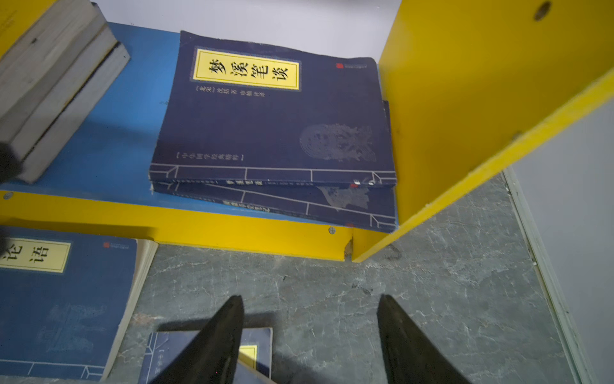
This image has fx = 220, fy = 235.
Can you estimate how wide the navy book at (276, 115) actually is? -> Approximately 18.3 centimeters.
Can you tell how far the cover at (361, 207) is from the camera? -> Estimated at 16.7 centimeters.
If you measured the pale-yellow label at (220, 67) with a tape, what would you get along its longest side? -> 9.3 centimeters or so.
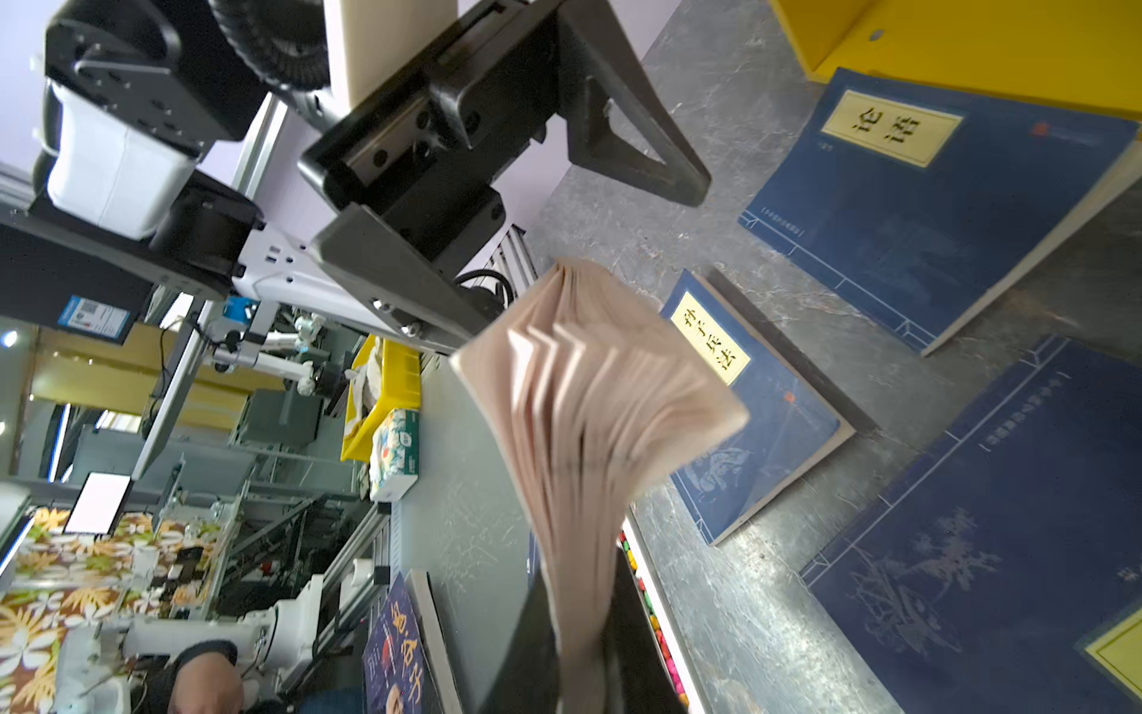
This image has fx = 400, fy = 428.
Can you tell how far the navy book at (918, 199) is from the camera? -> Estimated at 26.2 centimeters.
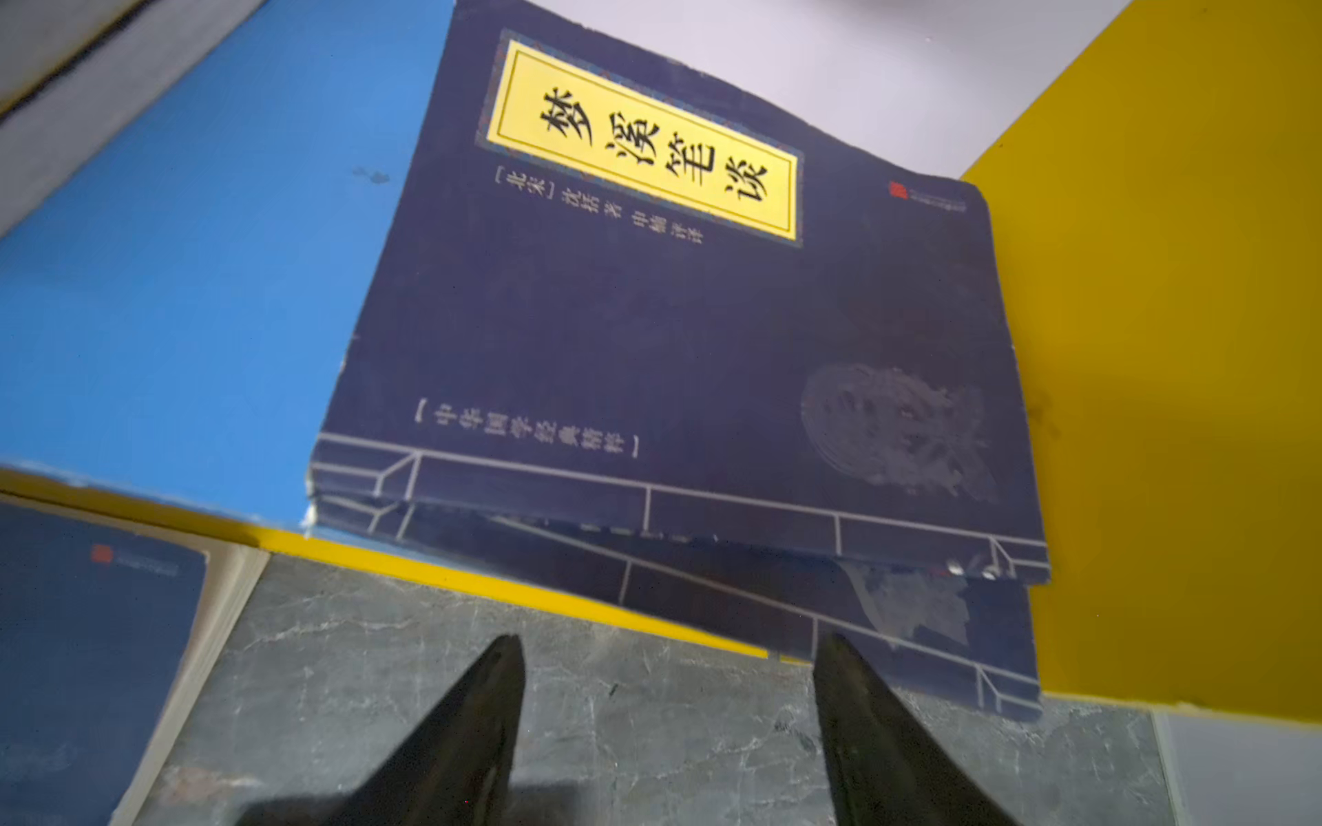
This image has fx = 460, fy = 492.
Can you tell how far the navy book at (682, 331) is from the camera? -> Estimated at 12.0 centimeters.
